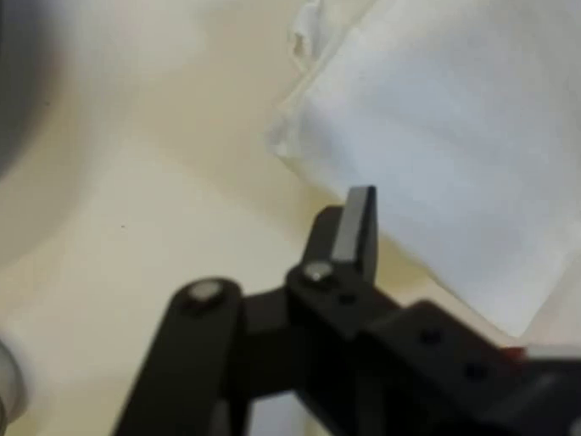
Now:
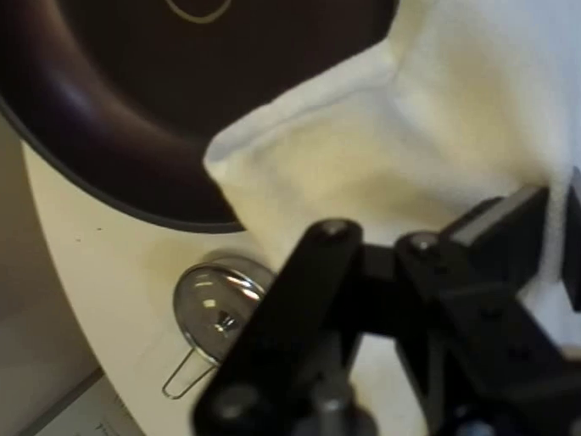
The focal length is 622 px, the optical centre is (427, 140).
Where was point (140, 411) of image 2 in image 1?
out of view
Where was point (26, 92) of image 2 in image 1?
out of view
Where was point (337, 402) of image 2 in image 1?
on the gripper
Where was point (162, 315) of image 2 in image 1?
out of view
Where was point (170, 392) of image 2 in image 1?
out of view
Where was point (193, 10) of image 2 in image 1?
out of view
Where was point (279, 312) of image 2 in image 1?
on the gripper
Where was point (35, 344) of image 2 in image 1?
out of view
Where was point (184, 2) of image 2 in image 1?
out of view
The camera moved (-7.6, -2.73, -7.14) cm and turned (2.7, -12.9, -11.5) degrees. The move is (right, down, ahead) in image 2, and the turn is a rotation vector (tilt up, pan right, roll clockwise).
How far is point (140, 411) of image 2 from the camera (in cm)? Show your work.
Match in image 1: out of view, so can't triangulate
Estimated depth ~ 56.9 cm
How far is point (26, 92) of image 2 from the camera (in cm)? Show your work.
Match in image 1: out of view, so can't triangulate
Estimated depth ~ 41.3 cm
